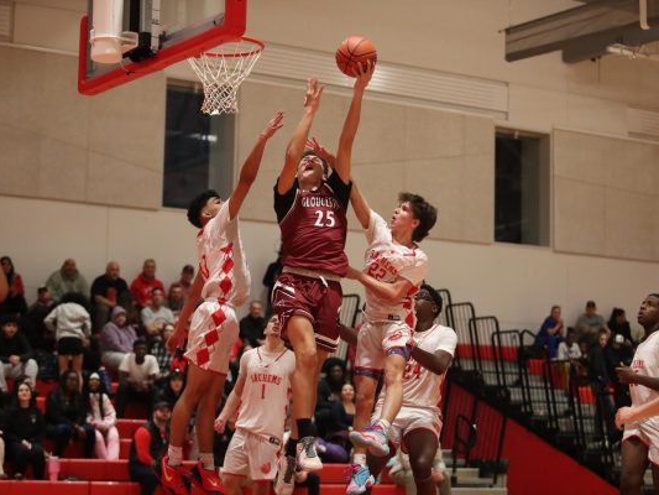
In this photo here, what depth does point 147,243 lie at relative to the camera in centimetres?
1827

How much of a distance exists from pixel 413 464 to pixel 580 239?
13.1 meters

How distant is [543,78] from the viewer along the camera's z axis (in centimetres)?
2186

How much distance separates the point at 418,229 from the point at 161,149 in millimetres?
9927

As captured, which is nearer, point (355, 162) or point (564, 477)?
point (564, 477)

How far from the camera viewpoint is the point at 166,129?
19.0m

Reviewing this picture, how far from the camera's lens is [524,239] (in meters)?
22.0

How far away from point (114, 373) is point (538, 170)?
33.0 ft

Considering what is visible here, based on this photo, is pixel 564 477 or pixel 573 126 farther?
pixel 573 126

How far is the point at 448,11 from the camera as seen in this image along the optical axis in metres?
21.1

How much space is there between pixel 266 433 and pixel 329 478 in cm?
322

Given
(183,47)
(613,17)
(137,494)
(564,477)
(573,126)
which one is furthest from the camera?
(573,126)

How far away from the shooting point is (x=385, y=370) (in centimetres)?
879

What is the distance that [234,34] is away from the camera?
8.03 meters

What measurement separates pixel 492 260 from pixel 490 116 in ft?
8.92

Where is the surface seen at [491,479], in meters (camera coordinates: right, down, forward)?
(2.13, 3.04, 14.79)

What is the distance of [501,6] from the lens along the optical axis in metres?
21.5

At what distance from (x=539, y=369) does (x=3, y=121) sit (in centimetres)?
984

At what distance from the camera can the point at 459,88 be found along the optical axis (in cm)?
2112

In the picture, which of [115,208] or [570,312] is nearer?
[115,208]

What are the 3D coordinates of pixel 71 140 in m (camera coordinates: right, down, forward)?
(-4.09, -1.69, 17.87)

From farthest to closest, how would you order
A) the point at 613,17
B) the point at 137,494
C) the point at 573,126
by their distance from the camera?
the point at 573,126, the point at 613,17, the point at 137,494

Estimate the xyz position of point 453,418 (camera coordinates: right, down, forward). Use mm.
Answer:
(1885, 2610, 17174)
